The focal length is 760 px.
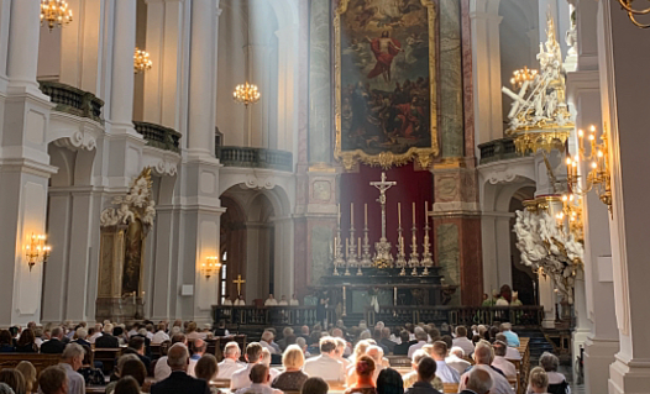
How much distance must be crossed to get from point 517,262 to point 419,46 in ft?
29.5

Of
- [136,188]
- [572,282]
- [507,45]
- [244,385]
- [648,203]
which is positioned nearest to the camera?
[648,203]

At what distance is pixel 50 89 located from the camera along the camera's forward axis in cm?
1536

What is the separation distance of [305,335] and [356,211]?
28.6 ft

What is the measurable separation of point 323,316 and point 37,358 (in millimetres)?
11704

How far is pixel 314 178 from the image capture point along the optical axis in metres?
23.8

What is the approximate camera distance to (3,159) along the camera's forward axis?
45.4 feet

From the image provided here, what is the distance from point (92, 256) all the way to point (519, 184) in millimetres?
12640

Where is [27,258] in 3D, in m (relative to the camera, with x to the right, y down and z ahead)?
(-5.55, 1.15, 14.23)

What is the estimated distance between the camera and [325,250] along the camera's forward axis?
2331cm

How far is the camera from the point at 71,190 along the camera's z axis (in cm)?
1723

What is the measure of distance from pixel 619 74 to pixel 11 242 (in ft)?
37.5

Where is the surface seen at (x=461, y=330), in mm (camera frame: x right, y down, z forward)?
(1920, 1877, 10717)

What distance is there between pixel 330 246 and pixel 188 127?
5549 mm

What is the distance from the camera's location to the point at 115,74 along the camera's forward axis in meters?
18.6

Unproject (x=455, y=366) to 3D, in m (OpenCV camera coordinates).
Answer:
(1.35, 1.75, 7.87)

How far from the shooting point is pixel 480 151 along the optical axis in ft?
75.5

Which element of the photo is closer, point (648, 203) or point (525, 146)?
point (648, 203)

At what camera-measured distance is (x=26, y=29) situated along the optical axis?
47.5ft

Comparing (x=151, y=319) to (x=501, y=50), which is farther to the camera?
(x=501, y=50)

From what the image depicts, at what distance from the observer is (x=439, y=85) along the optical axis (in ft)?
77.8

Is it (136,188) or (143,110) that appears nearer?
(136,188)

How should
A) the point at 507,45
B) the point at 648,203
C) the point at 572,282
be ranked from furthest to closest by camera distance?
the point at 507,45 → the point at 572,282 → the point at 648,203
